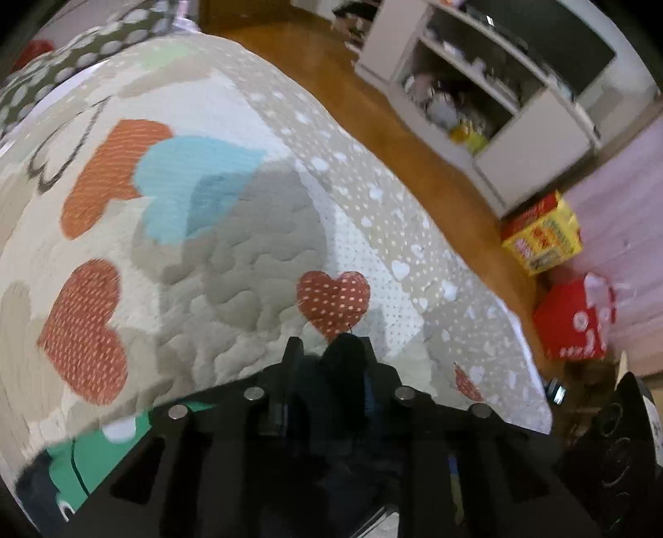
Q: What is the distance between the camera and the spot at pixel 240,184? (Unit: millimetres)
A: 151 millimetres
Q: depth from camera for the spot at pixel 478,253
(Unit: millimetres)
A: 884 millimetres
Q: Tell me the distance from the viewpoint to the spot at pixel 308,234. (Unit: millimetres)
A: 156 millimetres
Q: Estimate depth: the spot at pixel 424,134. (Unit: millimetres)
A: 1039 millimetres
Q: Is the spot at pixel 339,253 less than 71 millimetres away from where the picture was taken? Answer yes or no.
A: no
